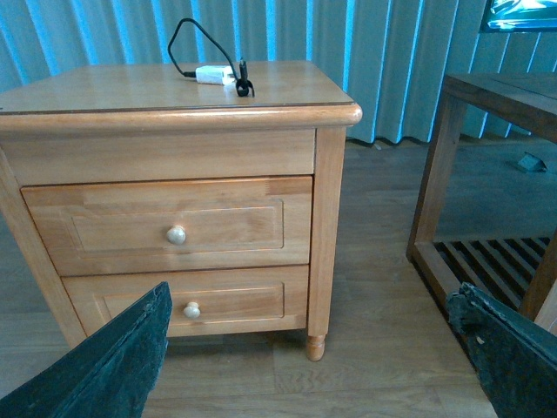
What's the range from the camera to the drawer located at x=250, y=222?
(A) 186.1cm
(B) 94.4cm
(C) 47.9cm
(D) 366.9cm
(C) 47.9cm
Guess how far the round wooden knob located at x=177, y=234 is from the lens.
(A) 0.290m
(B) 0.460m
(B) 0.460m
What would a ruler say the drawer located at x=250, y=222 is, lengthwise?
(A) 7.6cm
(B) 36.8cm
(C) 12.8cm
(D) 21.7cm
(B) 36.8cm
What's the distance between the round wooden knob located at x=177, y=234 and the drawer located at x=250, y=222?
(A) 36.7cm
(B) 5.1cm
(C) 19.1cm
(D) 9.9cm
(D) 9.9cm
